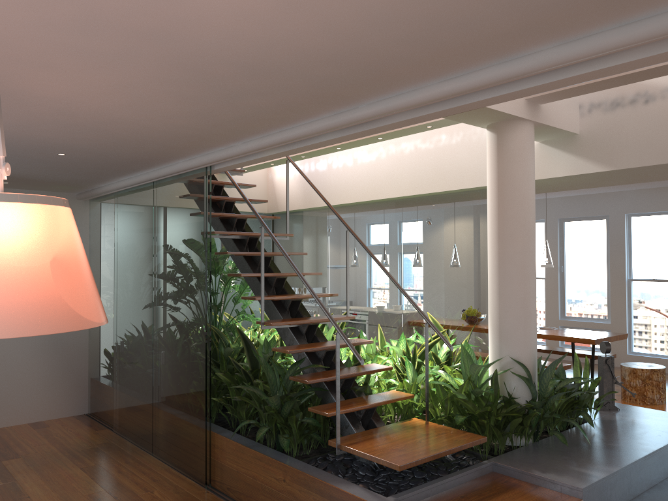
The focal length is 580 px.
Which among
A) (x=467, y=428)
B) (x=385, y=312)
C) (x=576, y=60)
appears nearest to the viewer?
(x=576, y=60)

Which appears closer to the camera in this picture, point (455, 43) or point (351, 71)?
point (455, 43)

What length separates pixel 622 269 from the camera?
28.9 feet

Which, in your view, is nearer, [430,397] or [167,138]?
[167,138]

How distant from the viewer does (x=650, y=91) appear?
4.05 meters

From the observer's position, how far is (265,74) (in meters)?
2.32

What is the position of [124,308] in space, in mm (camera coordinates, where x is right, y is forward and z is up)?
(-1918, 5307, -536)

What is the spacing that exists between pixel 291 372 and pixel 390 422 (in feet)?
3.53

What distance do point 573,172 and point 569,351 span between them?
4119 millimetres

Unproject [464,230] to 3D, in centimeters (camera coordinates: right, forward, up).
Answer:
(122, 544, 19)

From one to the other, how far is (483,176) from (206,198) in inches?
96.3

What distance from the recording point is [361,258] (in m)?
6.51

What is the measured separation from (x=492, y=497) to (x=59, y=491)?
9.67 feet

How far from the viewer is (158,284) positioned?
474cm

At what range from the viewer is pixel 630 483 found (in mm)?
3496

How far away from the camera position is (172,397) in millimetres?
4521

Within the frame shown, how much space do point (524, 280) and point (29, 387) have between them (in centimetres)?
489

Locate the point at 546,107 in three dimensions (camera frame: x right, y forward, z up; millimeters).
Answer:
(1517, 4134, 1019)

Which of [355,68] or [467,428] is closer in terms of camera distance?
[355,68]

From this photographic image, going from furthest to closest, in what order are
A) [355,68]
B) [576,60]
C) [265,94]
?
[265,94], [355,68], [576,60]

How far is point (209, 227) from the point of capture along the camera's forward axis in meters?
4.18

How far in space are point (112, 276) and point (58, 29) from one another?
13.5 feet

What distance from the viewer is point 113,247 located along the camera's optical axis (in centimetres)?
566
